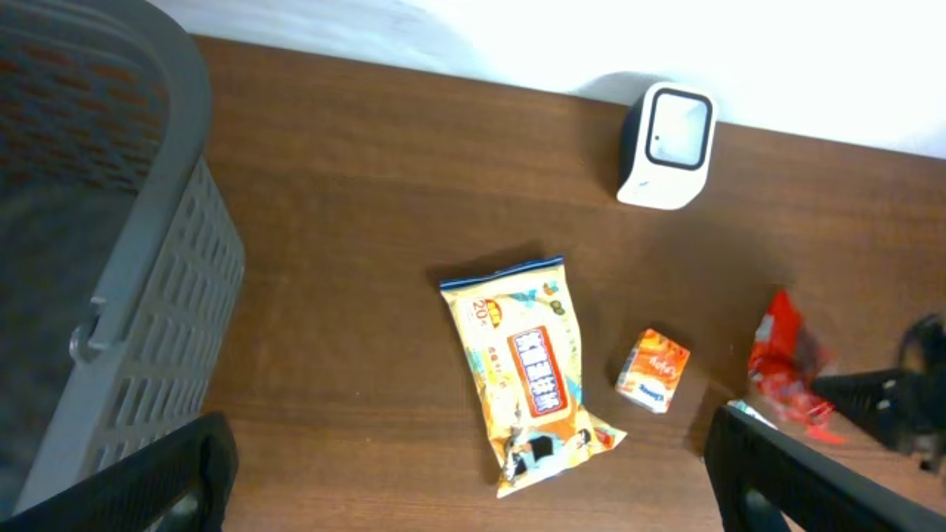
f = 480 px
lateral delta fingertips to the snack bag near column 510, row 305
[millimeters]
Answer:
right by 36 mm
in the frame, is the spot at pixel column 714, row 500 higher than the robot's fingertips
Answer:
no
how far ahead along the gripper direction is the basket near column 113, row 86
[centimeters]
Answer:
around 25.5 cm
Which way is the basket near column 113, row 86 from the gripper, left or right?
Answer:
left
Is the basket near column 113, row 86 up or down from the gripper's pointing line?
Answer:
up
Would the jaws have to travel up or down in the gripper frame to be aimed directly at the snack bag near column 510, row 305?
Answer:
down
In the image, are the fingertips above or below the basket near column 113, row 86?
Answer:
below
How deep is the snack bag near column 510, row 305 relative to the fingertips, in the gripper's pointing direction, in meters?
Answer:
around 0.361 m
